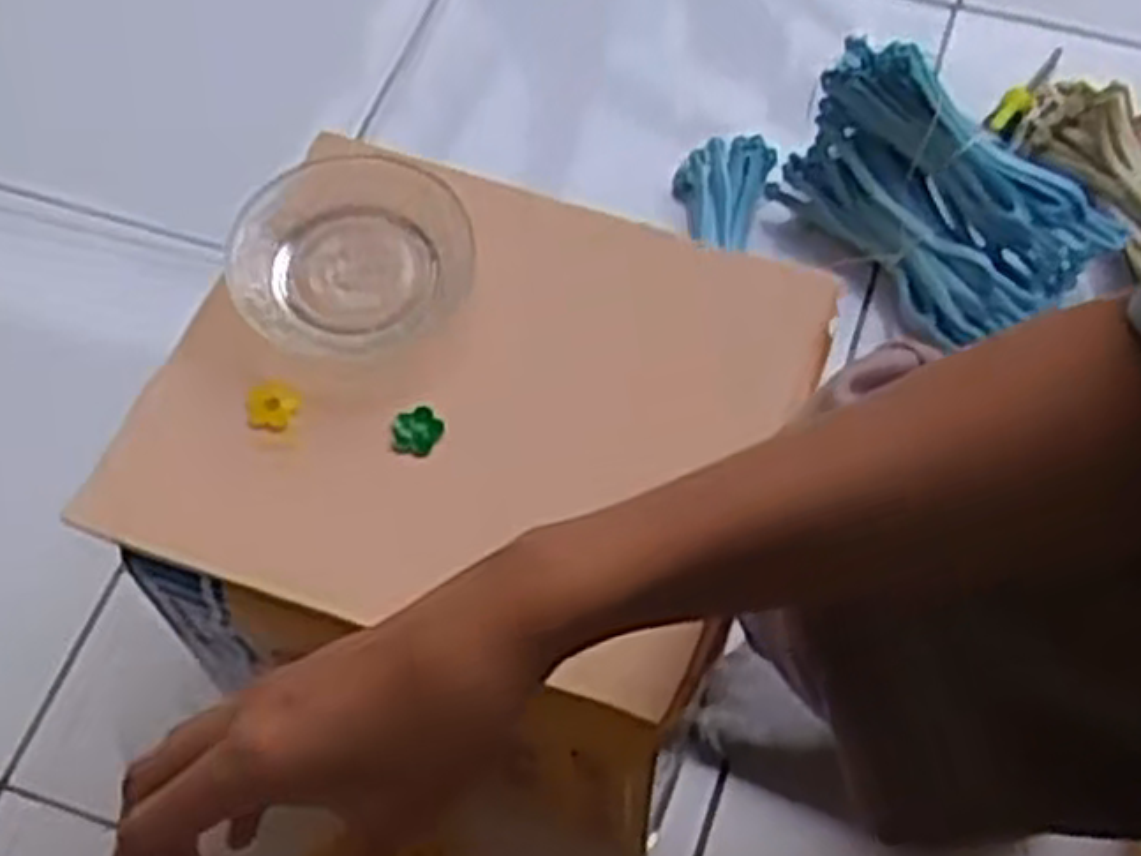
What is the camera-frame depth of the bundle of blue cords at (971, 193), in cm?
88.1
